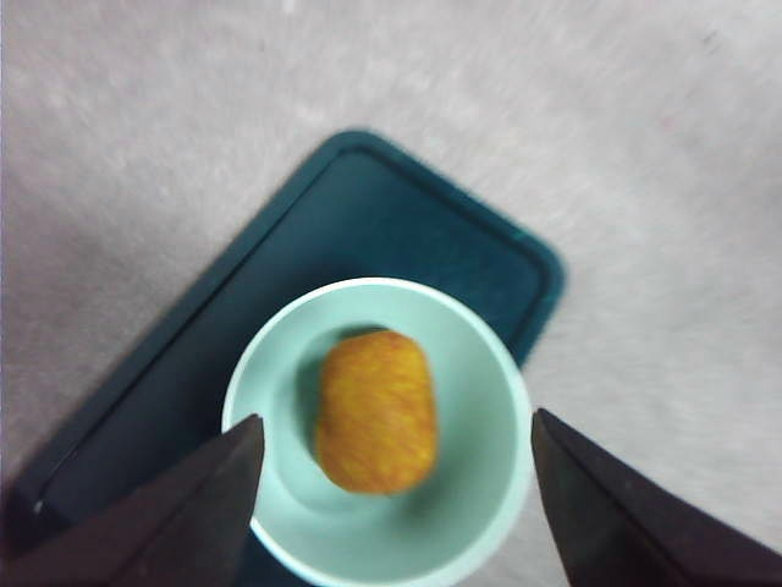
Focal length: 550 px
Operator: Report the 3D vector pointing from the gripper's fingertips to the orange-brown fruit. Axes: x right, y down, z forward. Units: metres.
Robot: [-0.011, 0.020, 0.108]
